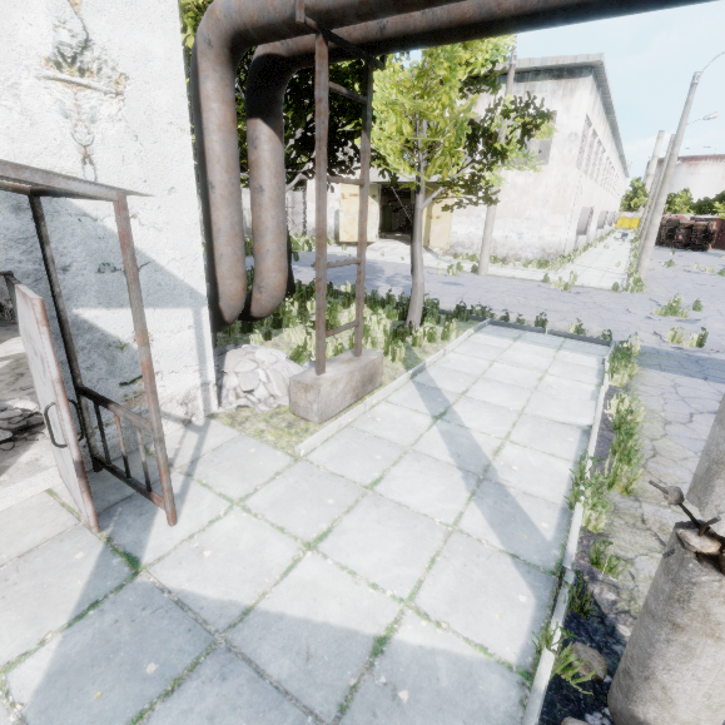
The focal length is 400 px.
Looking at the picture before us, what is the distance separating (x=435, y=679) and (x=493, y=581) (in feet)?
3.30

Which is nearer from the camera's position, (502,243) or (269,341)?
(269,341)

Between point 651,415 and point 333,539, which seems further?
point 651,415

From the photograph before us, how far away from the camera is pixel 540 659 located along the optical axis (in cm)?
277

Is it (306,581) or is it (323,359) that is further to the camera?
(323,359)

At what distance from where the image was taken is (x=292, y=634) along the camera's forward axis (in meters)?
3.02

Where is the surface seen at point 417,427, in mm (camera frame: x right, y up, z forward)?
(808, -942, 5838)

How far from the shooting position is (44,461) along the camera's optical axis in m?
4.64

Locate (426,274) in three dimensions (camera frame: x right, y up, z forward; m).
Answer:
(3.01, 4.13, 18.70)

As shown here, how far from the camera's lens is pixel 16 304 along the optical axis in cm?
350

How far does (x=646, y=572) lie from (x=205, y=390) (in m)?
5.51

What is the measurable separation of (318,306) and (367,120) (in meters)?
2.63

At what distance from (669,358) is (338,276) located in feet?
39.8

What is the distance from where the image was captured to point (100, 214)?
4.14 m

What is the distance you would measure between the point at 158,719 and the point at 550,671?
2.53 meters

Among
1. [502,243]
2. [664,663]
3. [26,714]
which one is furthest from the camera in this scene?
[502,243]

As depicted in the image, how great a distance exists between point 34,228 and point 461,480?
16.6 ft

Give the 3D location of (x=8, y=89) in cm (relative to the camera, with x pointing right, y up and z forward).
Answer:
(-296, 228, 335)

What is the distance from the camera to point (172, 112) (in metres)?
4.48

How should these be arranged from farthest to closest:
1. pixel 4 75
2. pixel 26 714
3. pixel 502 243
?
pixel 502 243
pixel 4 75
pixel 26 714

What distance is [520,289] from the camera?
16178mm

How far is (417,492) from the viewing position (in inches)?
178

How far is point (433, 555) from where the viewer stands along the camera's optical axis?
3730 mm
